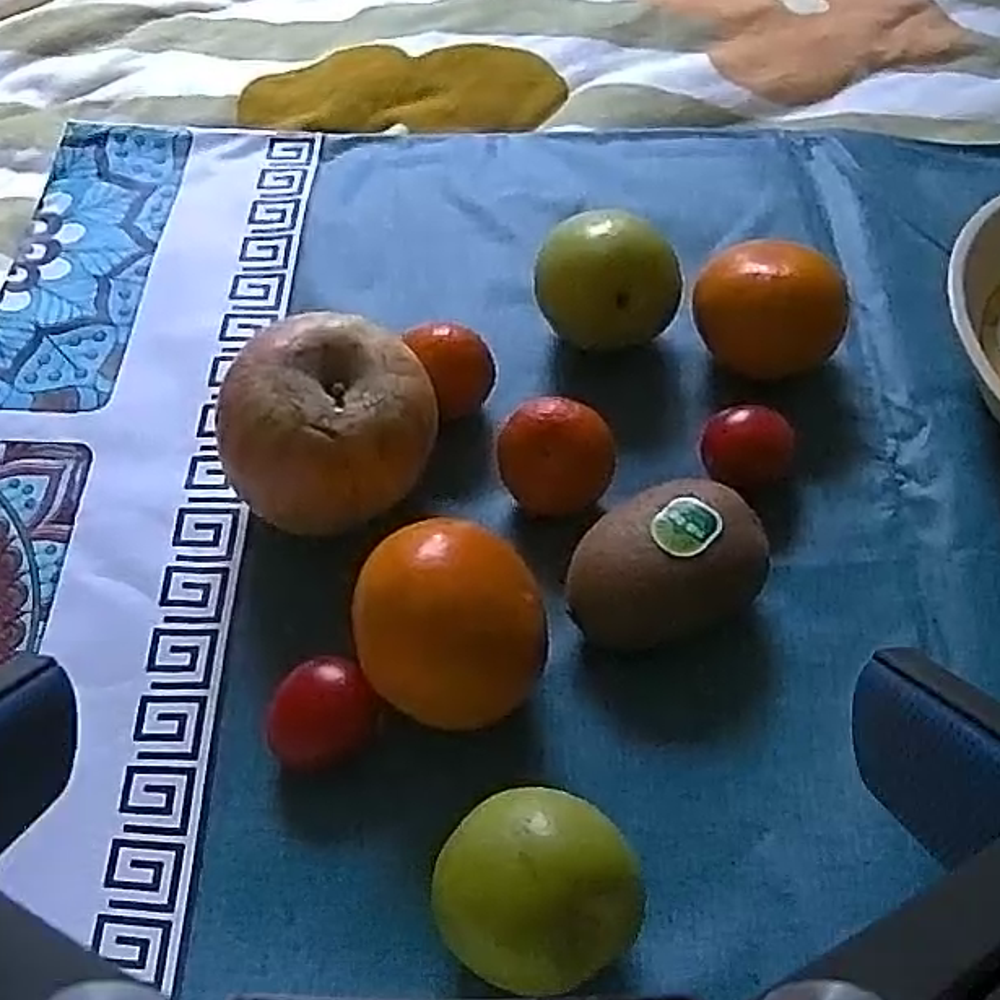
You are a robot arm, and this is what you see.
If the brown apple near (327, 421) were pushed sideways until it fit snugly against the kiwi near (669, 565), which way would it travel in the photo, right or left?
Answer:
right
Nudging the blue cloth near (812, 727) so it sits nearer the image's vertical centre line means moving it which way, left or right?
Answer:
left
Should a gripper that must stay clear of the kiwi near (669, 565) avoid moving left from the brown apple near (327, 421), as seen by the camera?
Answer:
no
